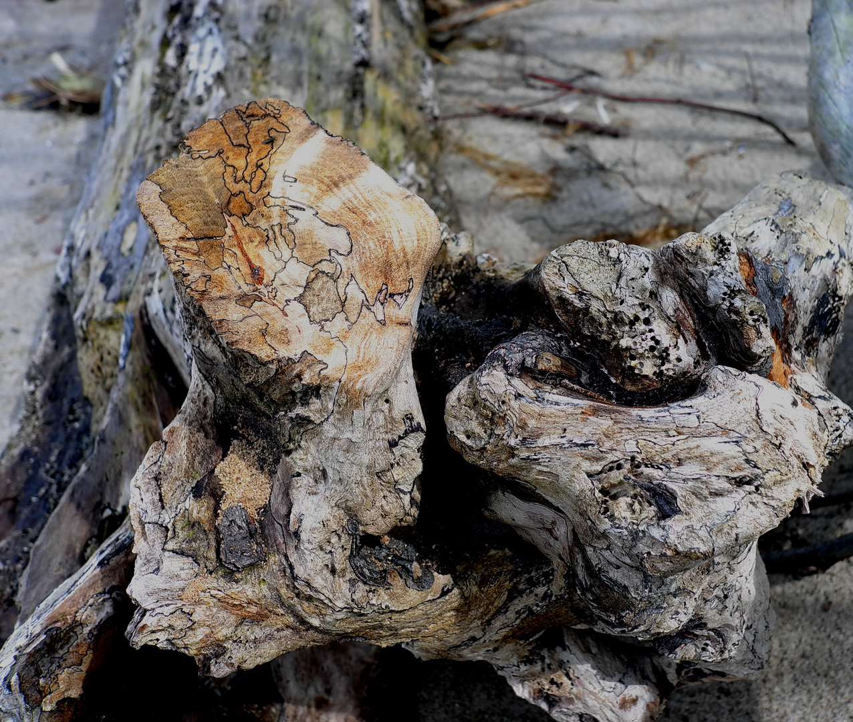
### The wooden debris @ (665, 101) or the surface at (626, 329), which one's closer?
The surface at (626, 329)

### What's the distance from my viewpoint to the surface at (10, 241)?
Around 77.5 cm

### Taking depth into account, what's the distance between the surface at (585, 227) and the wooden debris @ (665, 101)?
Around 15.3 cm

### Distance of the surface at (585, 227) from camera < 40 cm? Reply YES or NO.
NO

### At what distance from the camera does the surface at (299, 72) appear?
Around 59.8 cm

